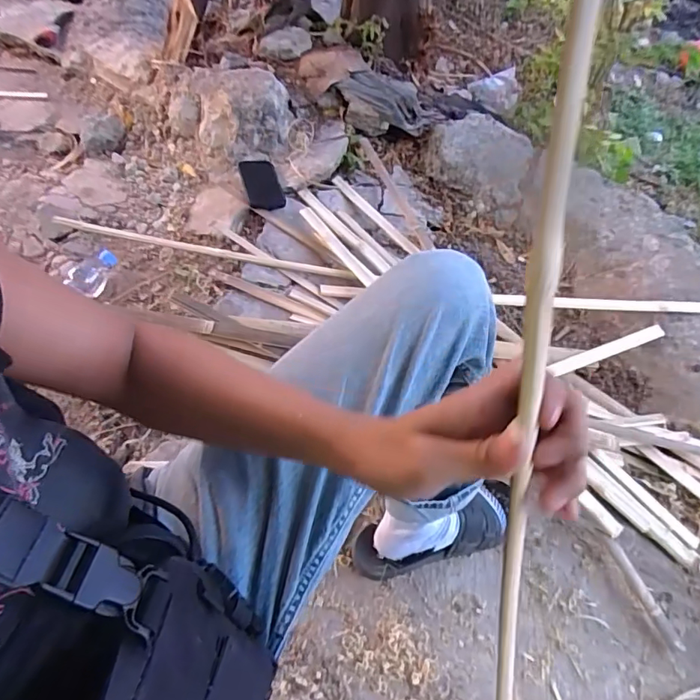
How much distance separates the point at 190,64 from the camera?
1.330m

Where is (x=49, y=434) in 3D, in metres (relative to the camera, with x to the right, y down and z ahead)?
(-0.217, 0.061, 0.356)

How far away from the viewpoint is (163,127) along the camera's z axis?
4.211 feet

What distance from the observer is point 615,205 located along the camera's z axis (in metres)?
1.161

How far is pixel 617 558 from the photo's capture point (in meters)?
0.811

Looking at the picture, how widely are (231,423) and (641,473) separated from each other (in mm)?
847

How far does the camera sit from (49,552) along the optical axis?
0.247m

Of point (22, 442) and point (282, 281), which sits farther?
point (282, 281)

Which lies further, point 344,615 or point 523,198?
point 523,198

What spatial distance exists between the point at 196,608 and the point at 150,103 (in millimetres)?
1387

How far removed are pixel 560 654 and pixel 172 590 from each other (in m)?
0.693

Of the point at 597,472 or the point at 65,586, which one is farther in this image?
the point at 597,472

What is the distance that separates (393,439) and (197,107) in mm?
1208

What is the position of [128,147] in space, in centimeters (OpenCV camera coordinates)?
(-58.0, -53.1, 129.0)

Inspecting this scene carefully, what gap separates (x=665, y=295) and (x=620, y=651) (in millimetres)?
687

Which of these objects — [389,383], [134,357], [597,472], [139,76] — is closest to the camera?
[134,357]

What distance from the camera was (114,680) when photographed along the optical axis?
24.6 cm

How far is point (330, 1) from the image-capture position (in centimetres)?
233.7

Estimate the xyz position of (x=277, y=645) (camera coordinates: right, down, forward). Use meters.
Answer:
(-0.059, 0.240, 0.400)

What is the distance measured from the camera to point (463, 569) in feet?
2.576

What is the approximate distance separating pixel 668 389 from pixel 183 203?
1.102 meters

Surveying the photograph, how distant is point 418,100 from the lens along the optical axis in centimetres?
130.1

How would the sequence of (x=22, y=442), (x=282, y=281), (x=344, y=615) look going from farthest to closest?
(x=282, y=281), (x=344, y=615), (x=22, y=442)
